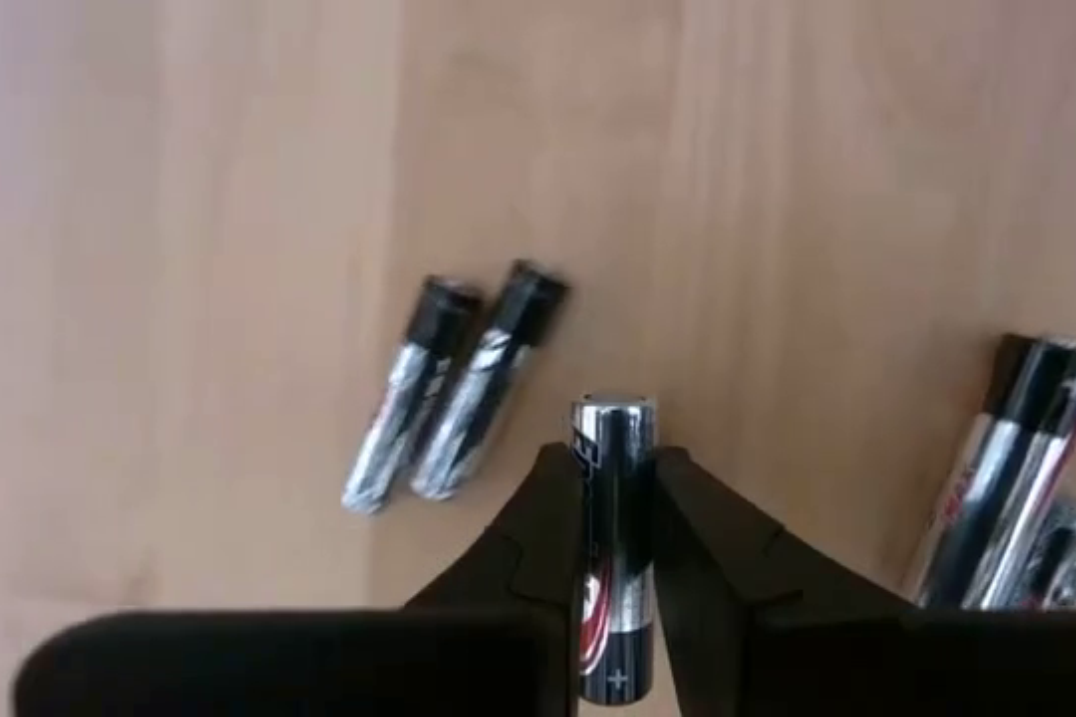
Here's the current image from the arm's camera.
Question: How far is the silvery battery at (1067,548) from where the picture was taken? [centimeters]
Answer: Approx. 9.6 cm.

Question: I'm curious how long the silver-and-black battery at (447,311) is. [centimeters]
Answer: Approx. 4.4 cm.

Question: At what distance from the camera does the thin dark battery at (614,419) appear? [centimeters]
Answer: Approx. 9.5 cm.

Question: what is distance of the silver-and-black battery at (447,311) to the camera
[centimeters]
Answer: Approx. 10.6 cm.

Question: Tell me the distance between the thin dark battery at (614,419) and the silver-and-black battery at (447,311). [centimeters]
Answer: Approx. 3.3 cm.

